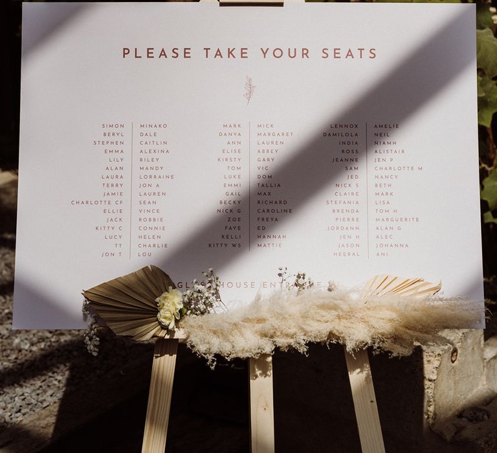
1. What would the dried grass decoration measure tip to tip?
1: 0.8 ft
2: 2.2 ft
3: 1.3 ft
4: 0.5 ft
2
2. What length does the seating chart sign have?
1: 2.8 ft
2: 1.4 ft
1
